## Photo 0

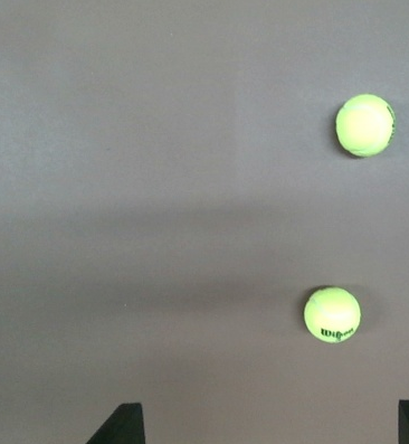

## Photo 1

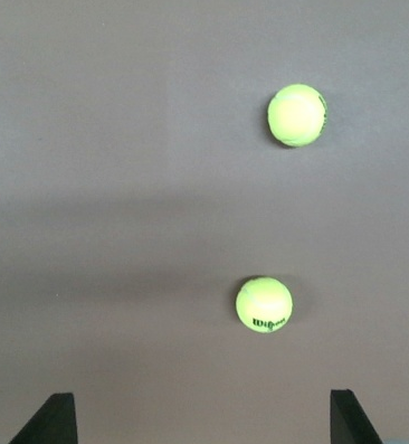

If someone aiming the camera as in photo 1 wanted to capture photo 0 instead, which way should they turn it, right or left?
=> left
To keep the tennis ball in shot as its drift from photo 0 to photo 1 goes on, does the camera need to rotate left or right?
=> left
